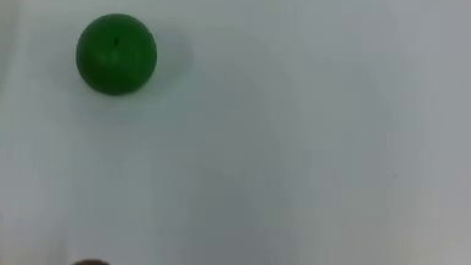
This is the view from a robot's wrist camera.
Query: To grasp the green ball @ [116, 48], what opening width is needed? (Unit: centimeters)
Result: 4.3 cm wide.
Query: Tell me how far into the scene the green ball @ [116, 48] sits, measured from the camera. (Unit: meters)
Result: Maybe 0.391 m.
